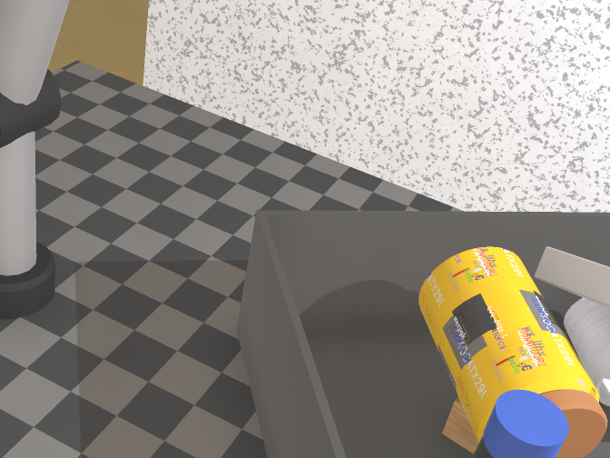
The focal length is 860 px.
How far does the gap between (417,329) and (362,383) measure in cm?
8.9

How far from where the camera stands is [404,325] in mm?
736

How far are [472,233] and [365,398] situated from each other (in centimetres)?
15.6

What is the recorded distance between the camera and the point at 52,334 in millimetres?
660

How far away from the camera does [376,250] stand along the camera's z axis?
26.64 inches

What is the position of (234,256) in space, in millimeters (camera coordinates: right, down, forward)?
(-64, 25, 780)

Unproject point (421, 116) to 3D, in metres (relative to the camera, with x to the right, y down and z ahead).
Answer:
(0.145, -0.139, 1.071)

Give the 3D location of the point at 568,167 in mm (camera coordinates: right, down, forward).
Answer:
(311, -72, 1021)

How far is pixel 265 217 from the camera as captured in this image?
62.7 cm

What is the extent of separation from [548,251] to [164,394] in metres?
0.300

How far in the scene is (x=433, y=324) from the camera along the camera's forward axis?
62.1 centimetres

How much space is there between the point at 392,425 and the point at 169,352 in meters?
0.180

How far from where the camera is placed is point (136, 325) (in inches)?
26.97

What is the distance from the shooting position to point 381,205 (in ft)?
2.926

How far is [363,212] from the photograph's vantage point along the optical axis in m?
0.655

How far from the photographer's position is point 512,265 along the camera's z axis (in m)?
0.618

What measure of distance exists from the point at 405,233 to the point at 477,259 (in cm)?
7.4
